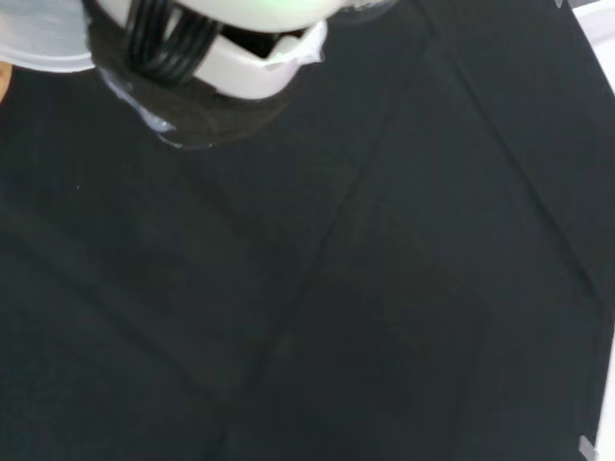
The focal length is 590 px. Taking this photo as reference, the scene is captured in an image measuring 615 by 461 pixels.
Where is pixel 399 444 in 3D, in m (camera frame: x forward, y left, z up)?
(0.466, -0.070, -0.168)

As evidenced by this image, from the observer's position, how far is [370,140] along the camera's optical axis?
0.490 m

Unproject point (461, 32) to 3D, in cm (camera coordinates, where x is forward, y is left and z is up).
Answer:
(61.6, -15.7, 20.8)

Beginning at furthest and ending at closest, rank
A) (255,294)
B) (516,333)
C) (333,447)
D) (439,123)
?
(516,333), (439,123), (333,447), (255,294)

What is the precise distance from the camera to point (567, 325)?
2.291 ft

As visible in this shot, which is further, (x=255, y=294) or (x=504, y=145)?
(x=504, y=145)

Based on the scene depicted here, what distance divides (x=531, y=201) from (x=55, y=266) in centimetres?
53.9

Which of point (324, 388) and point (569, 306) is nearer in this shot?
point (324, 388)

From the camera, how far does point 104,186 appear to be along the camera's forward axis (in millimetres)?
325

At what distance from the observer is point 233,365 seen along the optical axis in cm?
36.8

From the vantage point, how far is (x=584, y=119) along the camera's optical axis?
2.684ft

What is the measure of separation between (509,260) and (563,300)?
0.415ft

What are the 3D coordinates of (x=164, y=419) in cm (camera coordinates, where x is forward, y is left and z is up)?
(33.3, 8.2, -10.6)

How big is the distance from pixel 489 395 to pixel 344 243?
0.770 ft

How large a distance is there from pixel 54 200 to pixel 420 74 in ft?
1.203

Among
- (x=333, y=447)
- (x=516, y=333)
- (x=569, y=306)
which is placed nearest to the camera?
(x=333, y=447)

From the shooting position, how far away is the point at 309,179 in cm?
43.5

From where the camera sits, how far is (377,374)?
18.07 inches

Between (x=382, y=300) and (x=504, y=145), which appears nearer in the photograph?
(x=382, y=300)

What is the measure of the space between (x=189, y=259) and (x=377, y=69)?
0.835ft

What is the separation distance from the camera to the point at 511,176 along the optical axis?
0.652 metres

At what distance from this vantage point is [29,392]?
0.286 metres

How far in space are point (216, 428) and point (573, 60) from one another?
71.3 cm
